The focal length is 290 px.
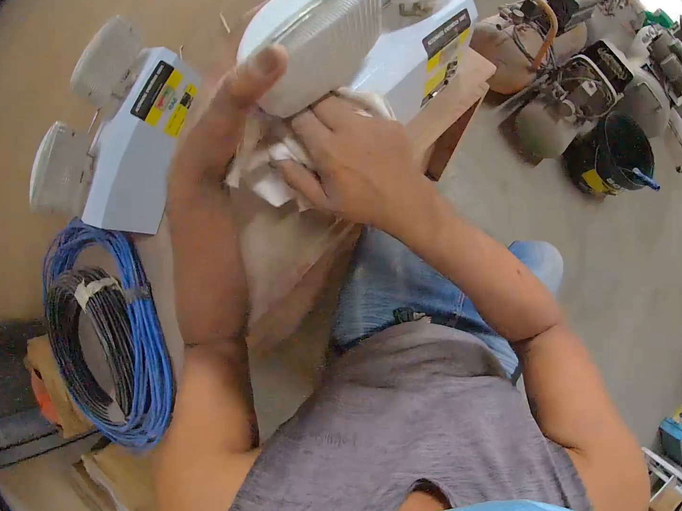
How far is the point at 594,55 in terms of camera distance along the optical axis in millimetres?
448

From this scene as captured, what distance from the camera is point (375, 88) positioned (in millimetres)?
237

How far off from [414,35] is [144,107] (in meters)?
0.35

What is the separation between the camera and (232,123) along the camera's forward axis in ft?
0.51

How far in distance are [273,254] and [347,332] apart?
20.1 cm

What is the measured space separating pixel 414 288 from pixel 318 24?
1.439 ft

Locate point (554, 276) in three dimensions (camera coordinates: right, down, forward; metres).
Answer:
(0.459, 0.047, 0.506)

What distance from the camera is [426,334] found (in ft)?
1.30

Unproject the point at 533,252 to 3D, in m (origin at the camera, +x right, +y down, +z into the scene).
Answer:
(0.417, -0.005, 0.537)

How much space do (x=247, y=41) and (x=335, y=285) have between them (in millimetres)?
430

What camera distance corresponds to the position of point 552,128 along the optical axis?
2.400 feet

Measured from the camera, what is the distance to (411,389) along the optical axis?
30.0cm

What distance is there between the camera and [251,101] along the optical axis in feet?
0.46

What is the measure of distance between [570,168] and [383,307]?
91.5 cm

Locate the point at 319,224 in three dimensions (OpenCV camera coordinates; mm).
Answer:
(-29, -41, 389)

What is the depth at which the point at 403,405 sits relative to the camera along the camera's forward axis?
0.27 meters

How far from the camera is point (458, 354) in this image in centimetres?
34.5

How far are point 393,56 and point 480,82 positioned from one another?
222 mm

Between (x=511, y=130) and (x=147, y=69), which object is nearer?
(x=147, y=69)
